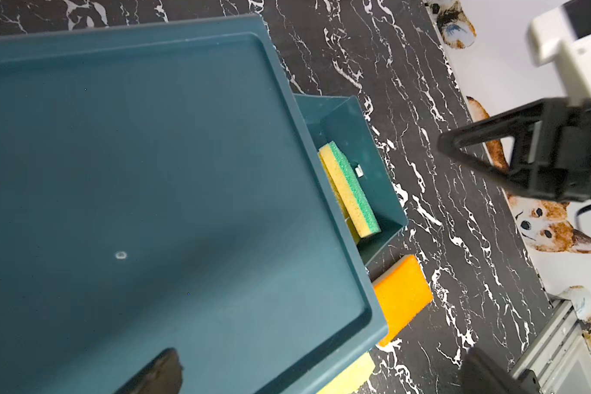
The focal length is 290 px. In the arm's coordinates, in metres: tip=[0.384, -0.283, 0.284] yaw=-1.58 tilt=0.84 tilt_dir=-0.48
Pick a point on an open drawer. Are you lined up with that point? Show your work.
Open drawer: pixel (345, 119)
Spot straight below the gripper: (278, 338)
Gap right in the picture ≈ 0.144 m
Gap up in the picture ≈ 0.228 m
Picture right, in the arm's axes = (cos(yaw), sin(yaw)) = (cos(-1.58), sin(-1.58)) = (-0.009, -1.000)
Picture up, in the arm's axes = (-sin(yaw), cos(yaw)) = (1.000, -0.009)
Move = gap right * picture right + gap up * picture up = 0.144 * (-0.009, -1.000) + 0.228 * (1.000, -0.009) = (0.227, -0.146) m
New position = tip + move = (0.384, -0.283) + (0.227, -0.146) = (0.611, -0.429) m
Distance to move = sqrt(0.227^2 + (-0.146)^2) = 0.270 m
Lined up (within 0.02 m)? 0.270 >= 0.02, so no
